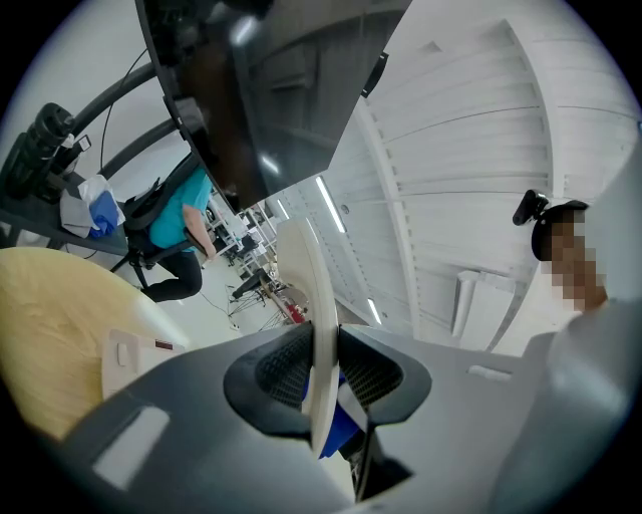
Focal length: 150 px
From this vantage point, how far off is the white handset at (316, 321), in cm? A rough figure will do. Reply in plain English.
The distance between the lens and the white handset at (316, 321) is 10 cm.
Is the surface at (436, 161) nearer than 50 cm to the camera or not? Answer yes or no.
no
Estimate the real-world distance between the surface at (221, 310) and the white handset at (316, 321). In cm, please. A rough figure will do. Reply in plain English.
The vector from the surface at (221, 310) to the white handset at (316, 321) has a length of 260 cm.
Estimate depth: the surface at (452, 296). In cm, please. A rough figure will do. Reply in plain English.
The surface at (452, 296) has a depth from the camera of 203 cm.
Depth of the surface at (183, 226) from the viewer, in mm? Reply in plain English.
The surface at (183, 226) appears at a camera distance of 707 mm.
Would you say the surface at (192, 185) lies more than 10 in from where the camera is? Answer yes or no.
yes
